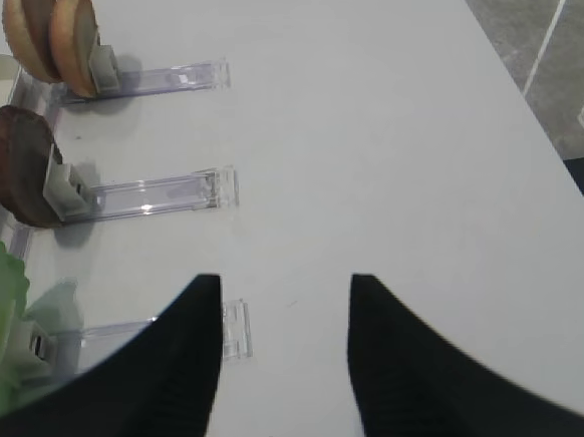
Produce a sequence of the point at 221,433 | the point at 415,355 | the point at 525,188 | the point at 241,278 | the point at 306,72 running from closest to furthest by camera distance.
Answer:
the point at 415,355 → the point at 221,433 → the point at 241,278 → the point at 525,188 → the point at 306,72

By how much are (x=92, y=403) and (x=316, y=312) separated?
0.867ft

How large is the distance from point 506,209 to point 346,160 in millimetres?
128

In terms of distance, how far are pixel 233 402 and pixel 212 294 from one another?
0.675ft

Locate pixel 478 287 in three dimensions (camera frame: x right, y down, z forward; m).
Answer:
(0.126, 0.047, 0.338)

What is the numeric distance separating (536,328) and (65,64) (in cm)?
39.5

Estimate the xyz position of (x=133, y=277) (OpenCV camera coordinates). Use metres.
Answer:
(-0.109, 0.040, 0.338)

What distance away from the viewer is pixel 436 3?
546 mm

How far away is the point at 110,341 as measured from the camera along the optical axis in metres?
0.312

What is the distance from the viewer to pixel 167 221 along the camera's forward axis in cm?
36.7

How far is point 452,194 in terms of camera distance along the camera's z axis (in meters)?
0.386

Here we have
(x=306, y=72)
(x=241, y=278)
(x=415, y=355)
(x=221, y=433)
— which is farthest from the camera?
(x=306, y=72)

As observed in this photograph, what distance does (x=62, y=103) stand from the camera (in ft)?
1.461

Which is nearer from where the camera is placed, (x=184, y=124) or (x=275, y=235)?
(x=275, y=235)

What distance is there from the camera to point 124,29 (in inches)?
20.57

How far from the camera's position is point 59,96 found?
17.70 inches

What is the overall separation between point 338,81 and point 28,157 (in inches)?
11.01

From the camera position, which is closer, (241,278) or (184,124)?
(241,278)

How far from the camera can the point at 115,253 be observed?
0.349m

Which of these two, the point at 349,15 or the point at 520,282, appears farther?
the point at 349,15

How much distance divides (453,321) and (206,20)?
0.403 metres

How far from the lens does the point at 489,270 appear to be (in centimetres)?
34.6

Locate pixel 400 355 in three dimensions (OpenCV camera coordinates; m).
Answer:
(0.018, 0.023, 0.083)
